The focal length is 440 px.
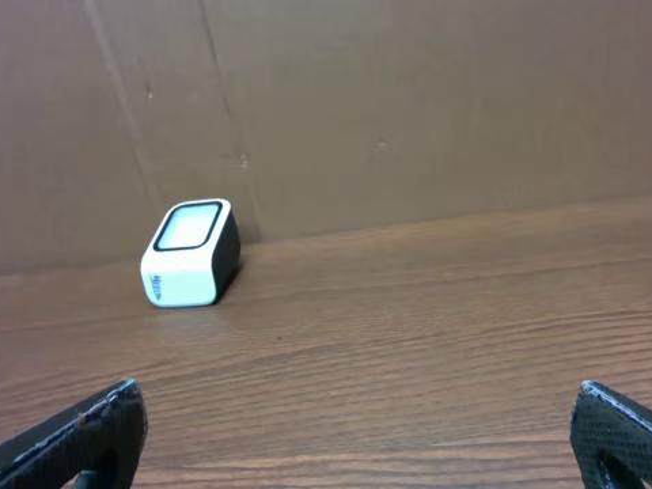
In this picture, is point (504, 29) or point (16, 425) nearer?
point (16, 425)

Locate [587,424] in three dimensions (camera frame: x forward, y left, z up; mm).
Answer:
(85, -53, -36)

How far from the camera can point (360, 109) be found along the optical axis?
582 millimetres

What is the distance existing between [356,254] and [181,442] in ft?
1.013

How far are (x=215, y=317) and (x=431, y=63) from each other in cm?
40.5

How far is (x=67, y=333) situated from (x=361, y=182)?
1.341 feet

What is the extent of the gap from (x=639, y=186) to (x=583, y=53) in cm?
20.6

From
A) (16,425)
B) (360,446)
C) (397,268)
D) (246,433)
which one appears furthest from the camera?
(397,268)

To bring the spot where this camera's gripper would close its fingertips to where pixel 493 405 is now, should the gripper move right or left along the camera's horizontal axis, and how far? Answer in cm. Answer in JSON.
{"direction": "right", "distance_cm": 11.6}

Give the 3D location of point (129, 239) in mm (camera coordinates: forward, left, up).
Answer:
(699, 301, 8)

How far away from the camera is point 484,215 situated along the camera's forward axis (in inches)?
24.16

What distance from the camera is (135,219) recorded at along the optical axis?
68.3cm

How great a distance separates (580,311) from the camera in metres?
0.385

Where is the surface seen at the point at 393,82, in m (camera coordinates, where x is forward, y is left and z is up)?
(0.564, -0.088, 0.210)

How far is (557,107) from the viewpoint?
0.555 meters

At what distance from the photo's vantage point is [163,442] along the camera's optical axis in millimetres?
346

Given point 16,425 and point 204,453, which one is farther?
point 16,425

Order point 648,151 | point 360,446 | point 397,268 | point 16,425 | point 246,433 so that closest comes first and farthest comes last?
point 360,446 < point 246,433 < point 16,425 < point 397,268 < point 648,151

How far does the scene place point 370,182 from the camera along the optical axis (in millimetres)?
622

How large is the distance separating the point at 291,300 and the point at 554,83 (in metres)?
0.430

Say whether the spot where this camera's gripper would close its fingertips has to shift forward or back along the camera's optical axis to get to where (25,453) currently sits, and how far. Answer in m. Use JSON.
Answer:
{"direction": "back", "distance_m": 0.028}

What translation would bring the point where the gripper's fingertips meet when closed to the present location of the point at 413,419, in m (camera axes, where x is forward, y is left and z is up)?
(0.222, -0.058, -0.092)

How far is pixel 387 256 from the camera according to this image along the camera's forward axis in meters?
0.554

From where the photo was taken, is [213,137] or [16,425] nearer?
[16,425]

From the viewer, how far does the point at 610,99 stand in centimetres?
54.3

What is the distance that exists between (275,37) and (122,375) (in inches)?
16.73

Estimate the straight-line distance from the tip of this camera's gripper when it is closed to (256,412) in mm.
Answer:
284
